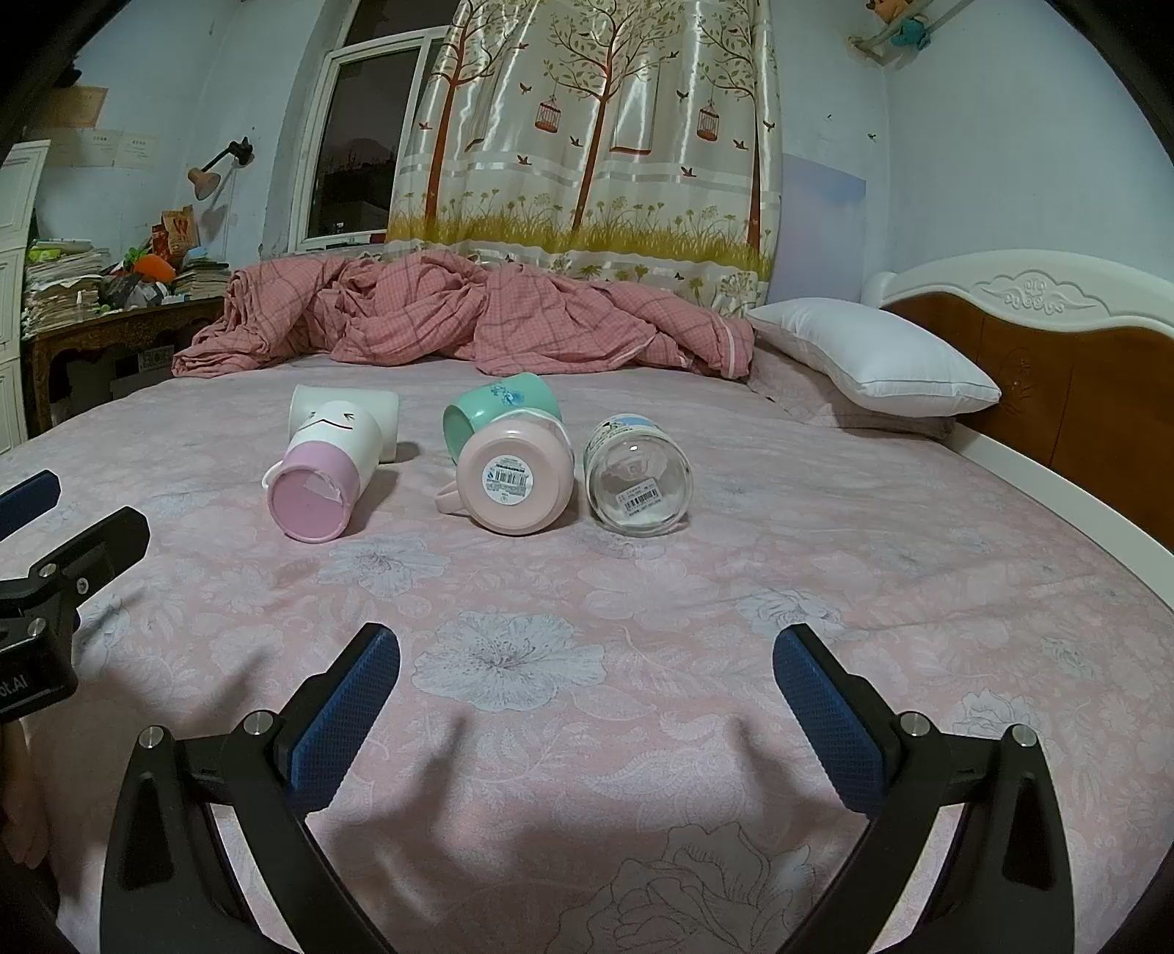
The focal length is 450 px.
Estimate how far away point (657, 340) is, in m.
1.089
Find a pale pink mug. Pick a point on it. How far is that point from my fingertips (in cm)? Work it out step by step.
Where the fingertips would meet: at (591, 620), depth ≈ 12.9 cm
Pale pink mug: at (514, 481), depth ≈ 30.2 cm
Forward = object depth - fingertip depth = 30.2 - 12.9 = 17.3 cm
Right of the fingertips ≈ -5.0 cm
Down from the fingertips ≈ -4.6 cm
Straight-line distance = √(forward² + right² + down²) = √(17.3² + (-5.0)² + (-4.6)²) = 18.6 cm
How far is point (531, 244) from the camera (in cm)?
118.8
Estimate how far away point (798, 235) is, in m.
1.147
